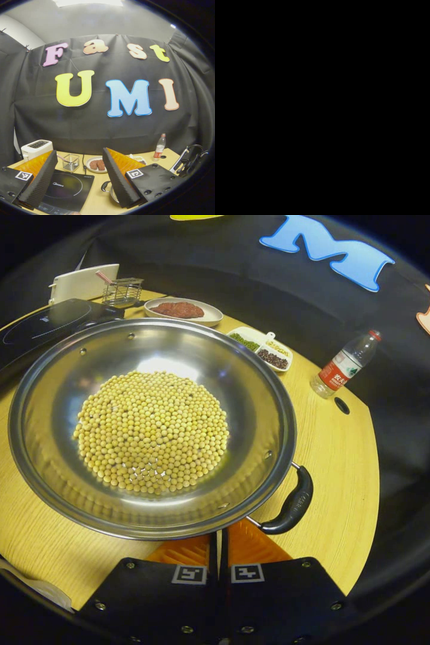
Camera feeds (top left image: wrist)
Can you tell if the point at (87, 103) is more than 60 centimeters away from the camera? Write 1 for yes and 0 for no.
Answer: 1
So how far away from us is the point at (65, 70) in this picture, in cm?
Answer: 77.3 centimeters
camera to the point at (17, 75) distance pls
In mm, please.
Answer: 671 millimeters
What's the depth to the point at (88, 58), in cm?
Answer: 79.7 centimeters
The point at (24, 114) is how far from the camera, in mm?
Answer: 677 millimeters
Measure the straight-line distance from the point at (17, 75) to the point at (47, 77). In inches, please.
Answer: 17.5 inches
